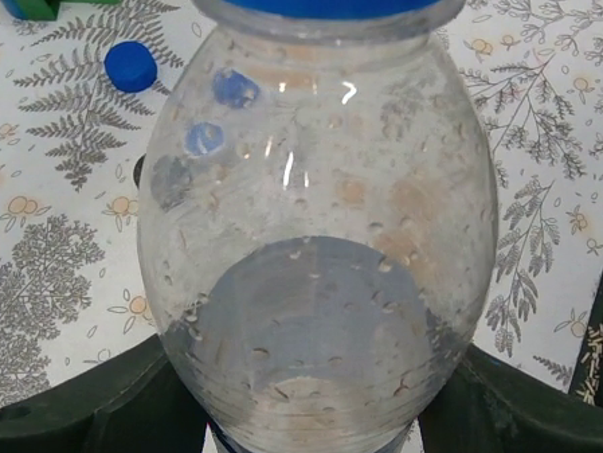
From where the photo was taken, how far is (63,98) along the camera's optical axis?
0.335 metres

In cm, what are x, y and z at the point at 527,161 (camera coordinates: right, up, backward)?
(13.7, 3.9, -31.7)

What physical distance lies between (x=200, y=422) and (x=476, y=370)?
6.8cm

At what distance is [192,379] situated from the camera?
0.301 ft

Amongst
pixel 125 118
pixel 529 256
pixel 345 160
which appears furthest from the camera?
pixel 125 118

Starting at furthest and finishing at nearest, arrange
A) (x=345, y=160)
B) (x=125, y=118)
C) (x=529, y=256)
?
(x=125, y=118)
(x=529, y=256)
(x=345, y=160)

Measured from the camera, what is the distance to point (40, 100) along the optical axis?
33.5 cm

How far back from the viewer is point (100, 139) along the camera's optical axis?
325 mm

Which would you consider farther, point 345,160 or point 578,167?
point 578,167

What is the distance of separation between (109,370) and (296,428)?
0.118 feet

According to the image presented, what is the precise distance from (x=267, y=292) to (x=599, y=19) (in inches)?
14.84

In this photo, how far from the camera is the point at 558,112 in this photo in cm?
32.9

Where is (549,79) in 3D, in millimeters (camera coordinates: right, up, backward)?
(160, 94, -337)

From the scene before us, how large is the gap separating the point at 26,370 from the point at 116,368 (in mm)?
218

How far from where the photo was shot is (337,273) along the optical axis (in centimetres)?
7.4

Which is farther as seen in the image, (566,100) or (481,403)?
(566,100)

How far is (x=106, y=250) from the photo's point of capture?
0.300 m

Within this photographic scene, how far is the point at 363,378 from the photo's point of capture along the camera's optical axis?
0.273ft

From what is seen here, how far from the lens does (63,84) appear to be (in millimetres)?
339

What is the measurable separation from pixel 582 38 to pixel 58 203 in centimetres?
34.9

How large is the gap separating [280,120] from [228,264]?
2.2 centimetres

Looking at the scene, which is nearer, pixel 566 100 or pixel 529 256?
pixel 529 256

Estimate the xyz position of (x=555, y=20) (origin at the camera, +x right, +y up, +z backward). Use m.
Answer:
(0.171, 0.138, -0.354)
